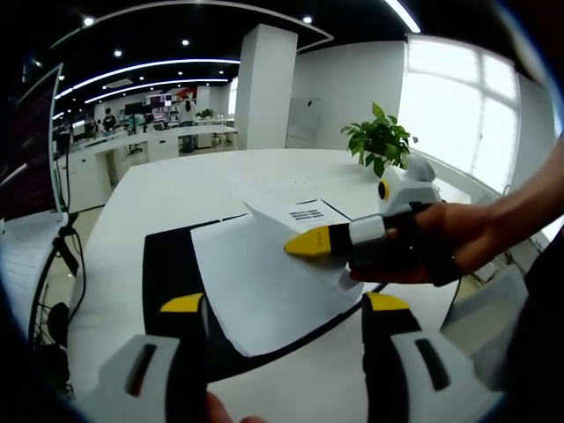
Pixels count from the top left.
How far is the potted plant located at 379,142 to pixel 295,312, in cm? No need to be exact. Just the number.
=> 85
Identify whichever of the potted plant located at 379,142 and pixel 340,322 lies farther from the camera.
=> potted plant located at 379,142
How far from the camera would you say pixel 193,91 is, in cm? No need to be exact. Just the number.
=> 548
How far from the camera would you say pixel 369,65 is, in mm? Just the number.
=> 1938
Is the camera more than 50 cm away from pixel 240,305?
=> no
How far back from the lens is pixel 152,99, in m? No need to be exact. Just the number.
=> 3.12
